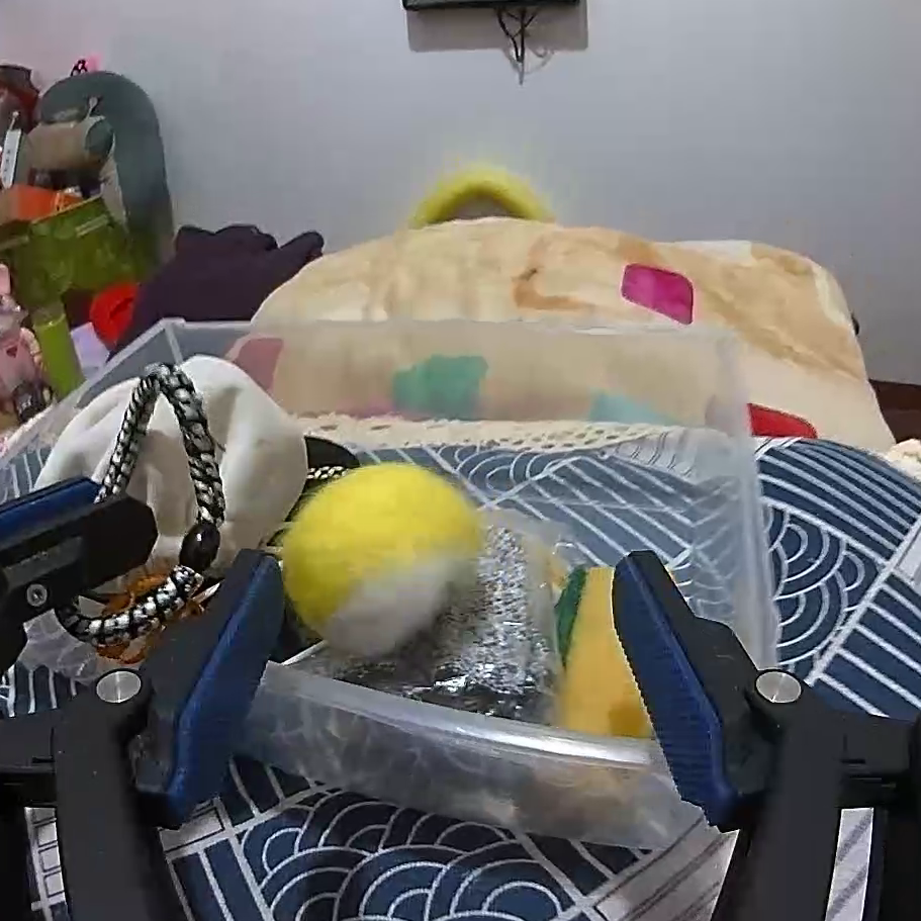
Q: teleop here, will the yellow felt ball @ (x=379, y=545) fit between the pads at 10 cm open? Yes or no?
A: Yes.
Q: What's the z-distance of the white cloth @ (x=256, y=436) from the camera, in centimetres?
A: 18 cm.
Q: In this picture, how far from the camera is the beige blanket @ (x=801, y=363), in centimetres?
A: 59 cm.
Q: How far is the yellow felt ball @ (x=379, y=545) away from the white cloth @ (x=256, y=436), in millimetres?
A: 58 mm.
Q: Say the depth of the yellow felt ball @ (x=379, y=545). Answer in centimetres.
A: 14 cm.
